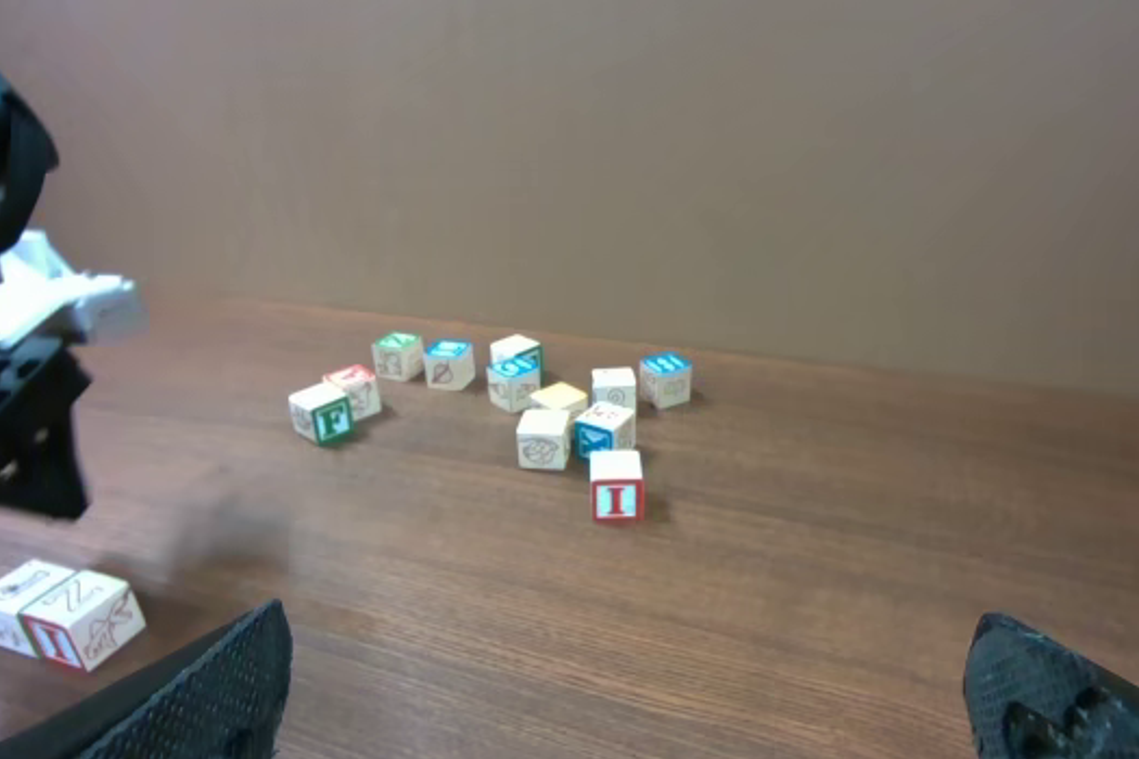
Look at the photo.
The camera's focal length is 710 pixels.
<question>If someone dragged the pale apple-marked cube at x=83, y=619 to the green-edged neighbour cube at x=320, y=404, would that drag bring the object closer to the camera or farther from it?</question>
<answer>farther</answer>
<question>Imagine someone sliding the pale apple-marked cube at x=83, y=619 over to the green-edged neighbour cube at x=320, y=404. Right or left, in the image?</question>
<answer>right</answer>
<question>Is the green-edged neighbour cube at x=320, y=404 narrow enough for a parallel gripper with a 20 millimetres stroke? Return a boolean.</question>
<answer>False</answer>
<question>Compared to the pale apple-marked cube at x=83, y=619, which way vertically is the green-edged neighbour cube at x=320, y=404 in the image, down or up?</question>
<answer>up</answer>
